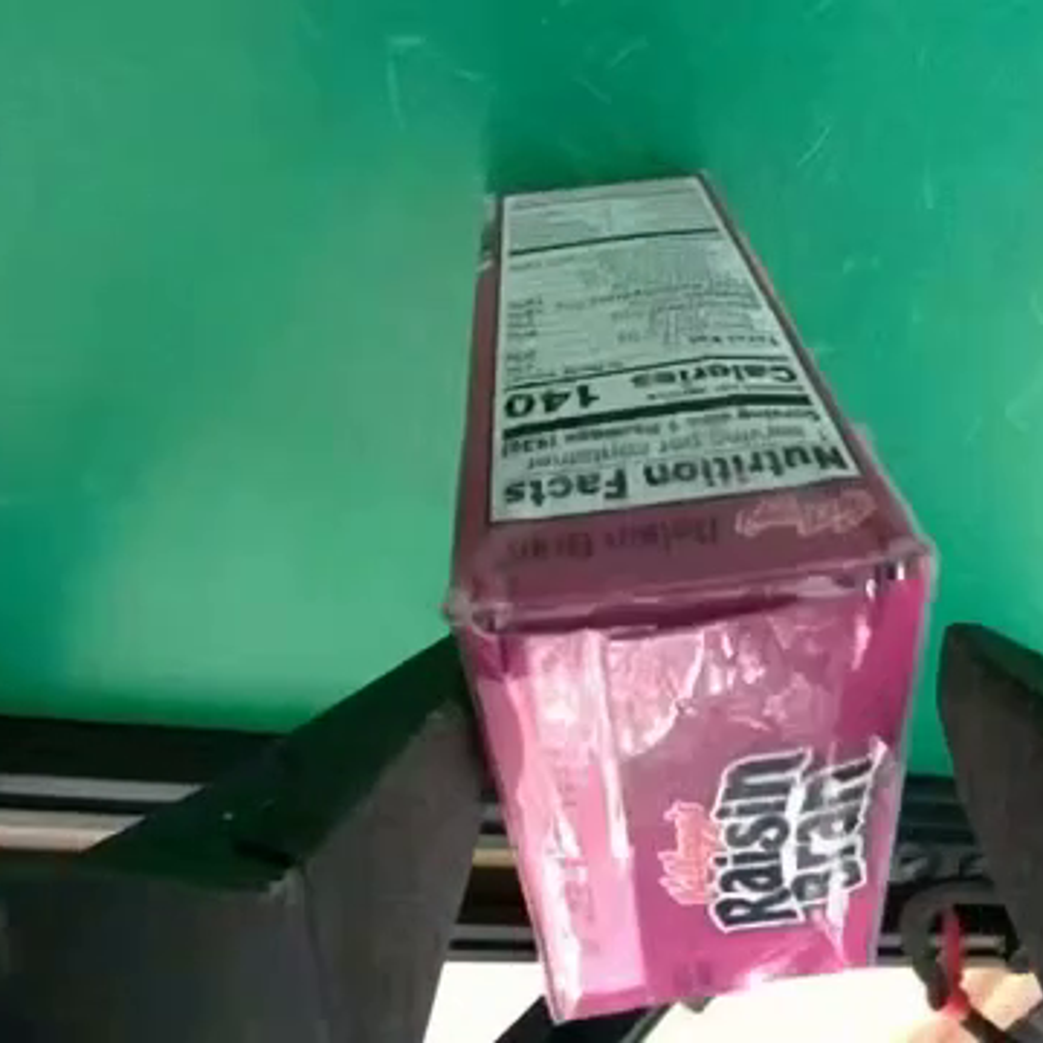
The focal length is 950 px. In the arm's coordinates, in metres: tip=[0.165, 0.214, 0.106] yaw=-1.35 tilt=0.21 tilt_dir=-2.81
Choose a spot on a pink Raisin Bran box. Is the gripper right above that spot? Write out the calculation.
Pink Raisin Bran box: at (673, 580)
Spot straight below the gripper: (743, 676)
Error right in the image ≈ -0.009 m
Error up in the image ≈ 0.025 m
Image right, in the arm's axes = (cos(yaw), sin(yaw)) = (cos(-1.35), sin(-1.35)) = (0.219, -0.976)
Image up, in the arm's axes = (-sin(yaw), cos(yaw)) = (0.976, 0.219)
Move = error right · image right + error up · image up = -0.009 · (0.219, -0.976) + 0.025 · (0.976, 0.219) = (0.022, 0.014) m
Goal = tip + move = (0.165, 0.214) + (0.022, 0.014) = (0.187, 0.228) m
Distance to move = √(0.022² + 0.014²) = 0.026 m
Lined up (within 0.02 m)? 0.026 ≥ 0.02, so no
